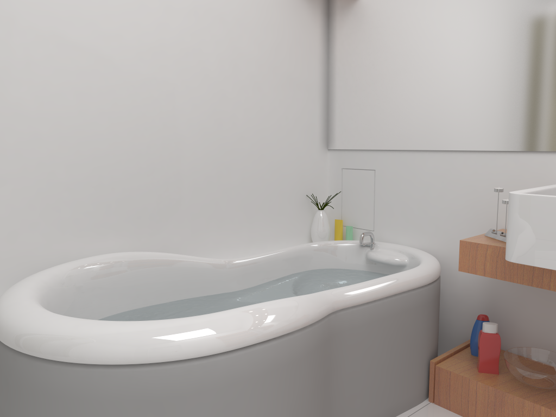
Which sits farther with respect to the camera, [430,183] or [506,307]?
[430,183]

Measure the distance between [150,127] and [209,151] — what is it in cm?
32

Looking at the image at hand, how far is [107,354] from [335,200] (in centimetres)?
189

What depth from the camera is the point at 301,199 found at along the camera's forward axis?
271 centimetres

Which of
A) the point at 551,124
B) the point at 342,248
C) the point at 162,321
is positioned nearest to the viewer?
the point at 162,321

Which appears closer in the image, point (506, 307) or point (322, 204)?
point (506, 307)

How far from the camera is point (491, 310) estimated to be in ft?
7.07

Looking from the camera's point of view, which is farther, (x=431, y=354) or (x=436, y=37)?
(x=436, y=37)

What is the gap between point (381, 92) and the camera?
2.48 m

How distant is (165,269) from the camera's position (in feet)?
6.58

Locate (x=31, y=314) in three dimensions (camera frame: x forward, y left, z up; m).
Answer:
(1.24, 0.64, -0.27)

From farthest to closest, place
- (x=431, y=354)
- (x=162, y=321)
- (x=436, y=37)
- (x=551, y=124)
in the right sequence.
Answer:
1. (x=436, y=37)
2. (x=431, y=354)
3. (x=551, y=124)
4. (x=162, y=321)

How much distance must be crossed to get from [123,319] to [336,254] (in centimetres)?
114

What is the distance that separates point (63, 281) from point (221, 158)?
37.6 inches

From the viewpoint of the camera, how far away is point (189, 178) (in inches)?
87.8

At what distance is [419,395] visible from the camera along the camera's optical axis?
2.00 meters

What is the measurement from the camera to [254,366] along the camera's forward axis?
4.02 ft

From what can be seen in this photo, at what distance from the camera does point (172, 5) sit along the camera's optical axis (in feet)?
6.86

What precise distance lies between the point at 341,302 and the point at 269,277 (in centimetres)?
66

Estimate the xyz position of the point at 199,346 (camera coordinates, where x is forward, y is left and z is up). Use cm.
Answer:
(115, 19, -33)

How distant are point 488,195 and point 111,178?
5.32ft

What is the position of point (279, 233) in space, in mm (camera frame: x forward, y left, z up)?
(2629, -7, -138)

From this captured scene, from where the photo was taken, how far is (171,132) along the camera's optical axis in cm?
215
